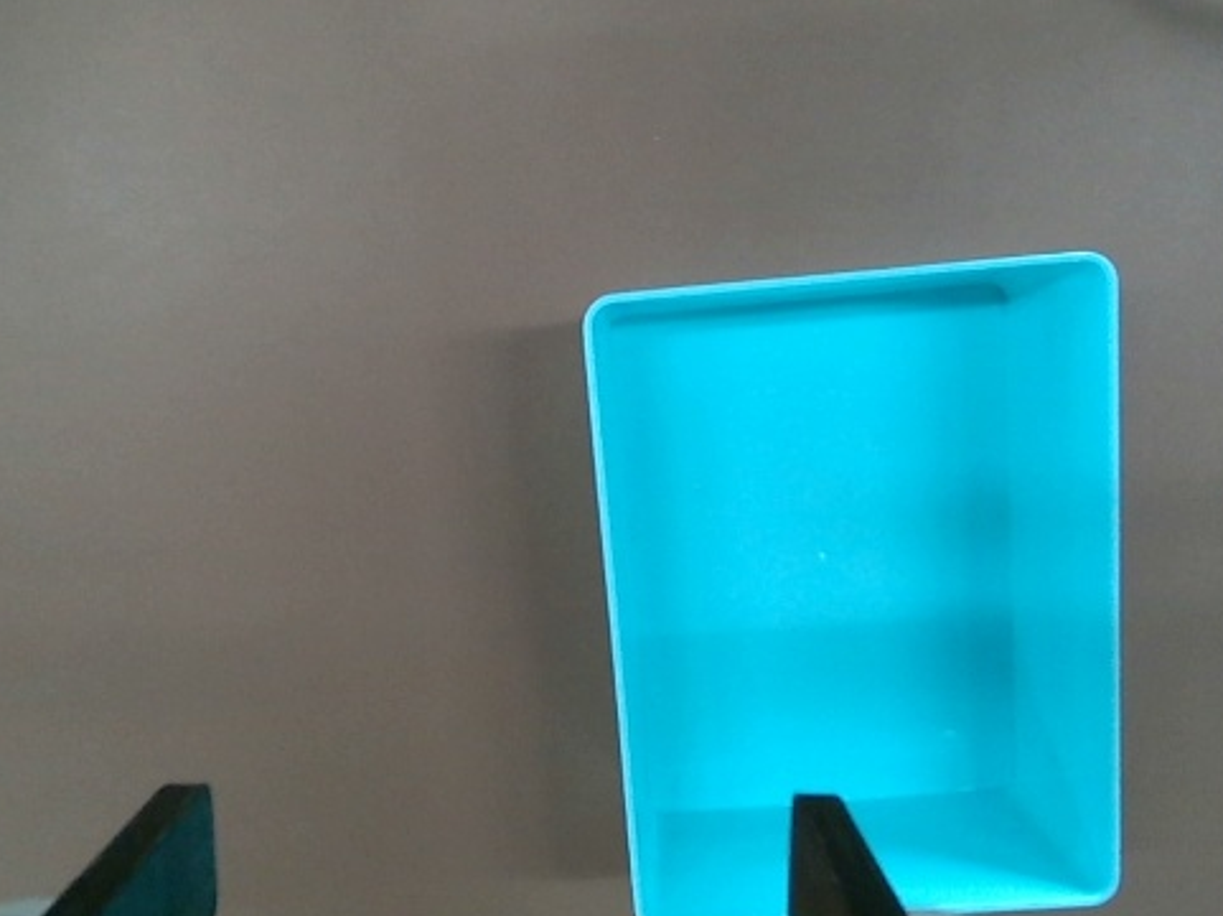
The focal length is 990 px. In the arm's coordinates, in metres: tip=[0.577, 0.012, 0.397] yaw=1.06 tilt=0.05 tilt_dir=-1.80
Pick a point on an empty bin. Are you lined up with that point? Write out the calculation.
Empty bin: at (850, 576)
Spot straight below the gripper: (581, 466)
Offset right in the picture: about 0.155 m
Offset up in the picture: about -0.066 m
Picture right, in the arm's axes = (cos(yaw), sin(yaw)) = (cos(1.06), sin(1.06)) = (0.489, 0.872)
Picture up, in the arm's axes = (-sin(yaw), cos(yaw)) = (-0.872, 0.489)
Move = offset right * picture right + offset up * picture up = 0.155 * (0.489, 0.872) + (-0.066) * (-0.872, 0.489) = (0.133, 0.103) m
Target = tip + move = (0.577, 0.012) + (0.133, 0.103) = (0.710, 0.115) m
Length of the move = sqrt(0.133^2 + 0.103^2) = 0.168 m
Lined up (within 0.02 m)? 0.168 >= 0.02, so no
